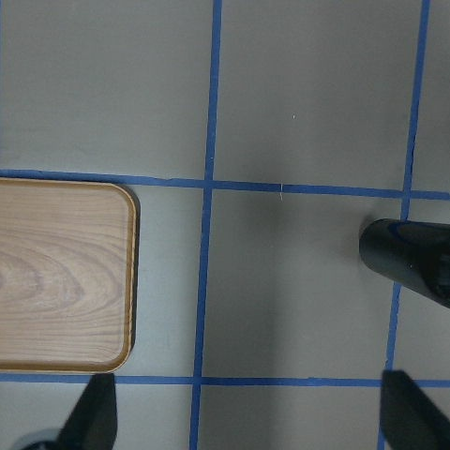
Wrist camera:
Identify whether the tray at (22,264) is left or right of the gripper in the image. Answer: I'd say left.
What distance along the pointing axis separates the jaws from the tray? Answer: Roughly 13.4 inches.
